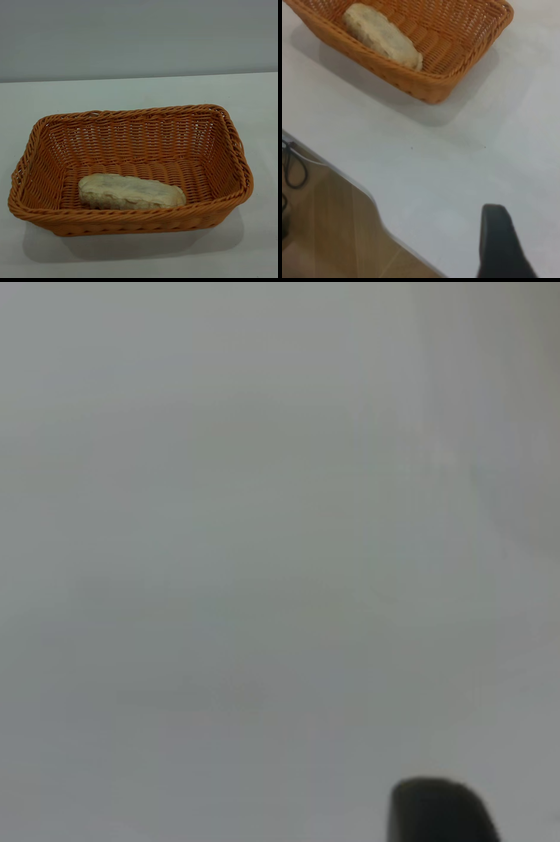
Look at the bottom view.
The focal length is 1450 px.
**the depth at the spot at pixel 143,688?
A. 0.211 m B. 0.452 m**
B

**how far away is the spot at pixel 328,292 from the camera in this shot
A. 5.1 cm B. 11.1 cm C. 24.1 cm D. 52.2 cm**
D

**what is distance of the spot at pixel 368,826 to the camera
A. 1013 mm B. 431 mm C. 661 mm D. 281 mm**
B

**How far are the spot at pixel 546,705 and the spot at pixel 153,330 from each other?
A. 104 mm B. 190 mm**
B

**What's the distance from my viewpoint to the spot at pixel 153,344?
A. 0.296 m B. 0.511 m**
B

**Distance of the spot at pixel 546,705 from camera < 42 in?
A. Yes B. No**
A

